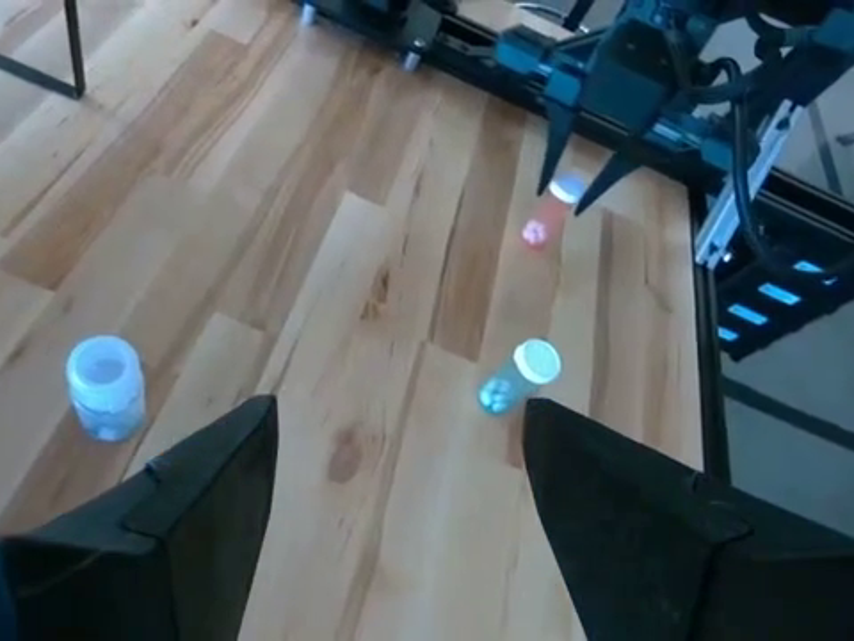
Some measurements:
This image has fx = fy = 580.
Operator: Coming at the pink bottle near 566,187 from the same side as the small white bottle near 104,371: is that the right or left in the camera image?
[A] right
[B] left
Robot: [B] left
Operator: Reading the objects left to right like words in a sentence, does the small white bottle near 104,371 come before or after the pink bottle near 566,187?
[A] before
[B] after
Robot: [A] before
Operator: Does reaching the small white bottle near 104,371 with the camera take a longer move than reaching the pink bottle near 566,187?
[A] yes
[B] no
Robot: [B] no
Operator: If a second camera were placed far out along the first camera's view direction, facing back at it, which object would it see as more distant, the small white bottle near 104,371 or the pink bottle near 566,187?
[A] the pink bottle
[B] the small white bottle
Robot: [B] the small white bottle
